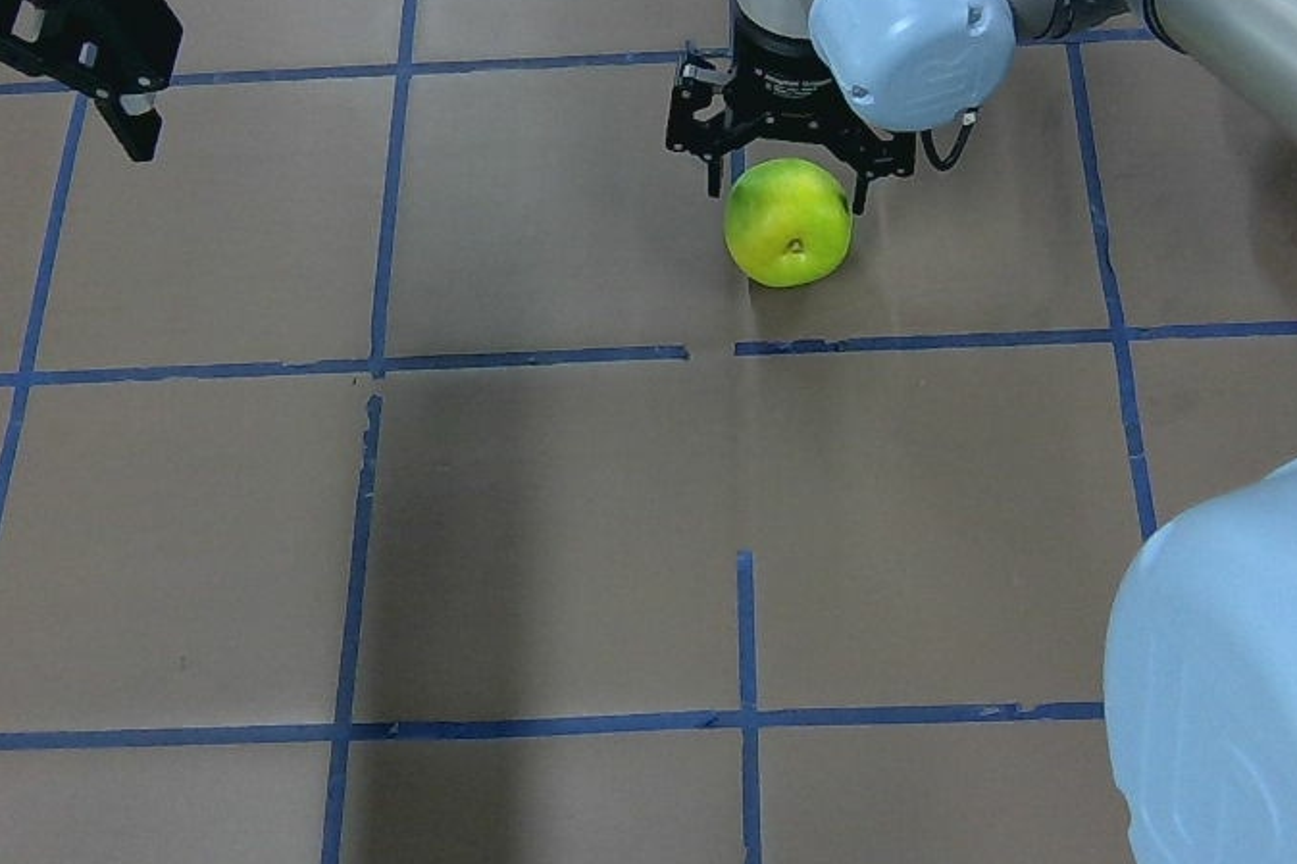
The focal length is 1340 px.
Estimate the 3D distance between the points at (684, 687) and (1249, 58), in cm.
47.9
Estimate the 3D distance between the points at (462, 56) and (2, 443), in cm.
41.2
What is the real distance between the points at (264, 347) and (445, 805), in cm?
33.1
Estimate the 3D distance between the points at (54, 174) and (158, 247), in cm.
11.2
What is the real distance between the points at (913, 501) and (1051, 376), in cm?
12.5
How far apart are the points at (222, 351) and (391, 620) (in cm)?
22.7
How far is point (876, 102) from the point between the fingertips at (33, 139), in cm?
33.6
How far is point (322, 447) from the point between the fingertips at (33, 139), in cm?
37.4
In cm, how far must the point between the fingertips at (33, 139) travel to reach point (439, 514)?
38.2
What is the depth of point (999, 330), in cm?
87.7
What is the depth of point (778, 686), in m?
0.793
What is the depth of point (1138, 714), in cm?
31.1
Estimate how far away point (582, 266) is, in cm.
91.6
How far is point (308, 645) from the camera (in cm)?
82.0
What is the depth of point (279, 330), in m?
0.907
